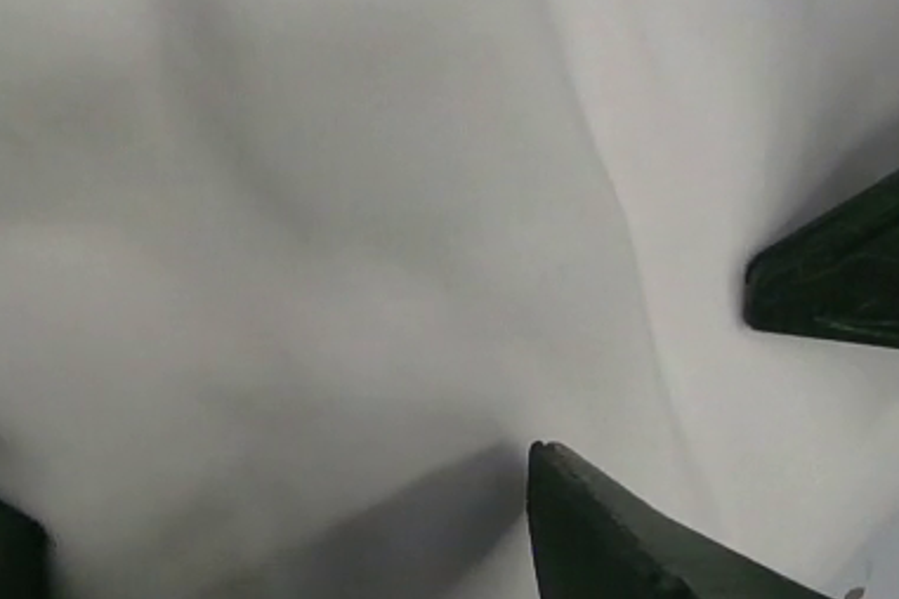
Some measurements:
- Please report the left/right offset of the white cloth at (251, 135) from the gripper. Use a full sentence.
- The off-center distance of the white cloth at (251, 135) from the gripper centerline is 0.7 centimeters left.
- How much does the wrist need to advance for the fingertips to be even with the white cloth at (251, 135)? Use a full sentence.
- The remaining forward travel before the fingers are even with the white cloth at (251, 135) is 2.1 centimeters.
